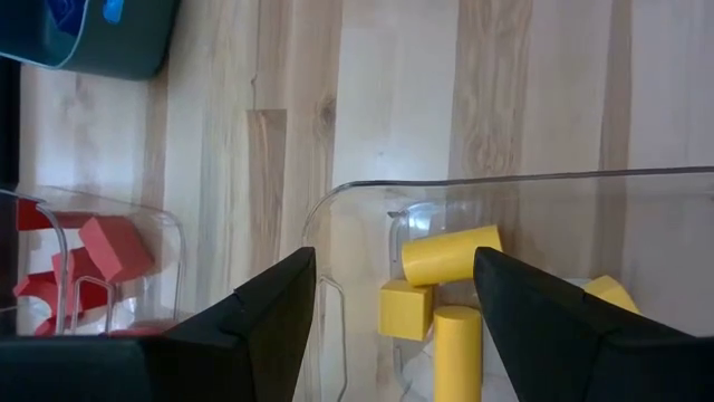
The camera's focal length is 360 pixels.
Give me the longest visible dimension of the red block at pixel (109, 236). Answer in a sentence.
Answer:
My estimate is 2.5 in.
What depth does the camera see the yellow cylinder at pixel (457, 319) at? Tell me briefly.
Answer:
Looks like 9.0 in.
